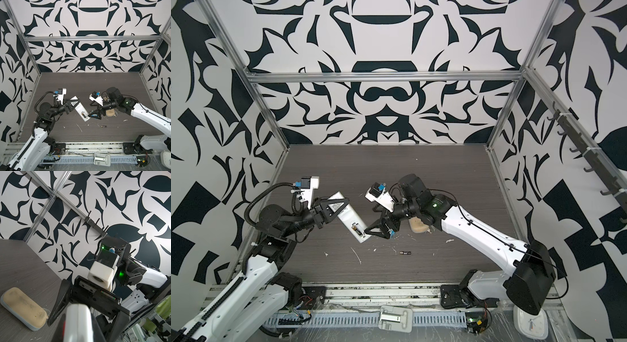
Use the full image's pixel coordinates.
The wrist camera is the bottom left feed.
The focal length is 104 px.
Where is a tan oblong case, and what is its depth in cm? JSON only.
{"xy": [23, 308], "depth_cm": 36.9}
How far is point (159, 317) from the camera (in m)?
0.69
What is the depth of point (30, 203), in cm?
71.1
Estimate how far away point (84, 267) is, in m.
0.81
